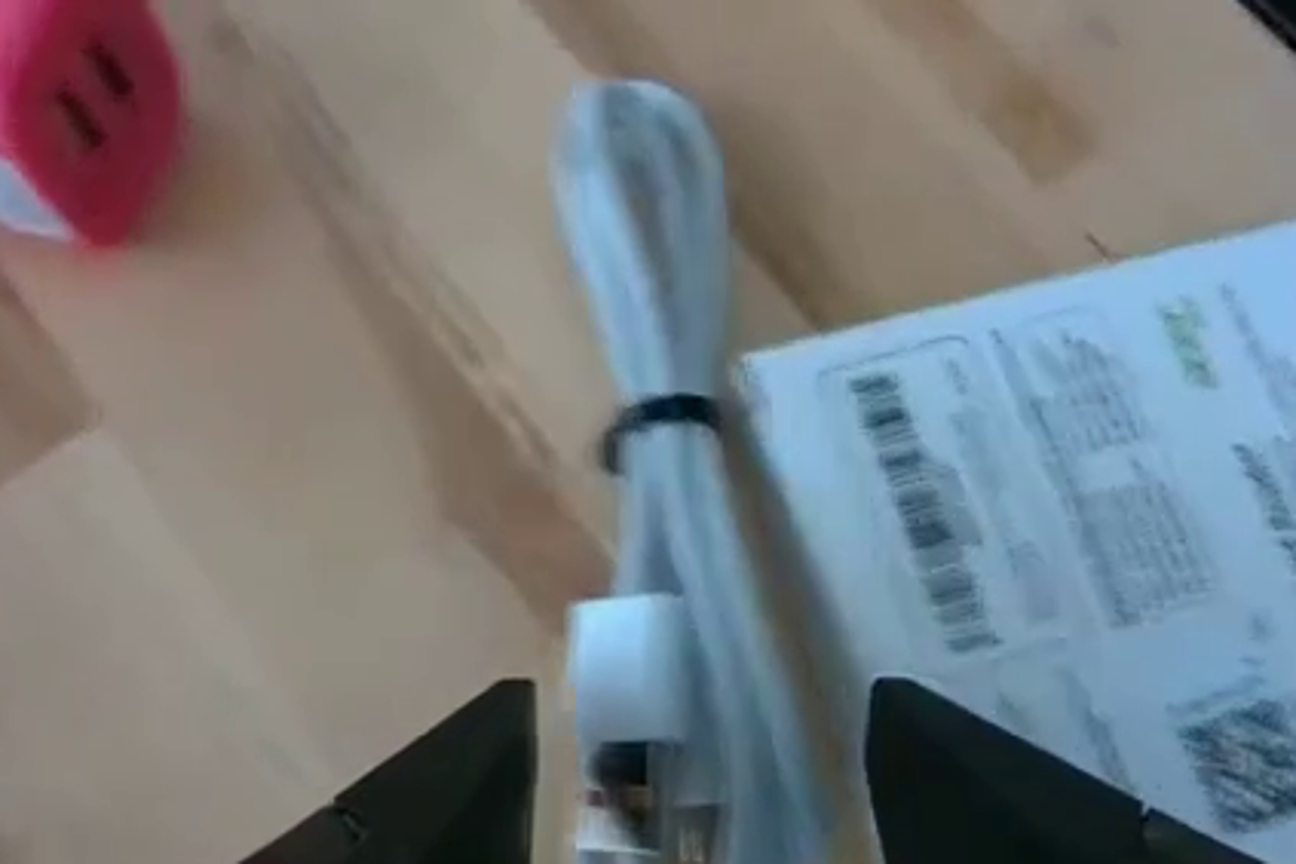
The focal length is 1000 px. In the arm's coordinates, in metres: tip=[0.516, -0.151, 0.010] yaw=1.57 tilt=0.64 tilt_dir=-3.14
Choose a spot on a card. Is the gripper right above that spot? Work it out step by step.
Card: at (1239, 553)
Spot straight below the gripper: (722, 735)
Error right in the image ≈ 0.065 m
Error up in the image ≈ 0.023 m
Image right, in the arm's axes = (cos(yaw), sin(yaw)) = (cos(1.57), sin(1.57)) = (0.001, 1.000)
Image up, in the arm's axes = (-sin(yaw), cos(yaw)) = (-1.000, 0.001)
Move = error right · image right + error up · image up = 0.065 · (0.001, 1.000) + 0.023 · (-1.000, 0.001) = (-0.023, 0.065) m
Target = tip + move = (0.516, -0.151) + (-0.023, 0.065) = (0.493, -0.086) m
Distance to move = √((-0.023)² + 0.065²) = 0.069 m
Lined up (within 0.02 m)? 0.069 ≥ 0.02, so no
